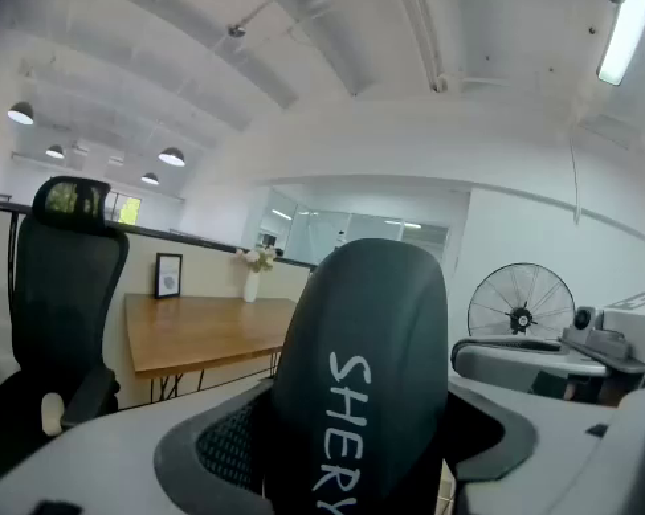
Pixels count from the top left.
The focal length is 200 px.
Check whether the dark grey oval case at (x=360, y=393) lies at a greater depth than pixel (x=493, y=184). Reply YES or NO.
NO.
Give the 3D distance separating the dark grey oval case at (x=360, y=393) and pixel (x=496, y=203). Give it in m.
Approx. 2.168 metres.
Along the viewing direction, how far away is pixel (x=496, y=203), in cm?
Approx. 143.7 centimetres.
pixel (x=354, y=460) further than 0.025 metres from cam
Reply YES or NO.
YES.
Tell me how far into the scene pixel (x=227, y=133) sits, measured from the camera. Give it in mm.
Approx. 4195 millimetres.
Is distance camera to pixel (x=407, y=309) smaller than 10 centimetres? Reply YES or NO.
YES.
